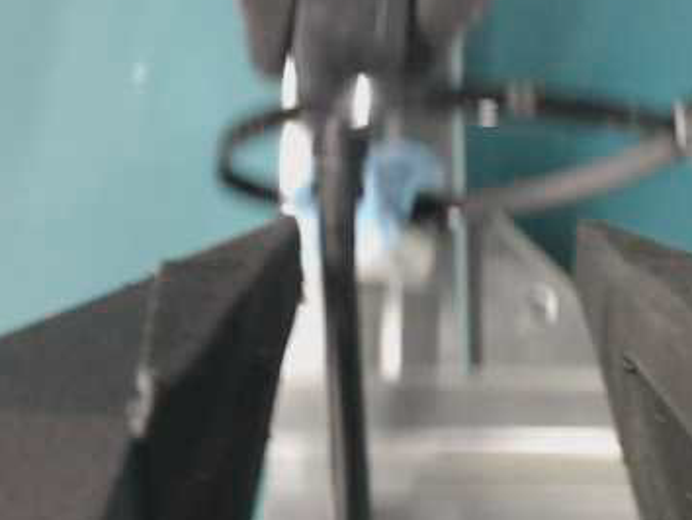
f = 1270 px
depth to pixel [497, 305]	20.1 centimetres
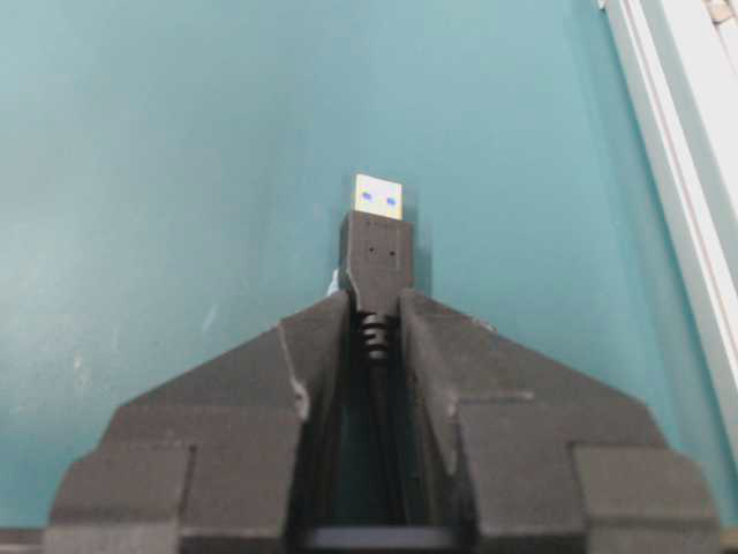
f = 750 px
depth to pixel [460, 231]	16.7 centimetres
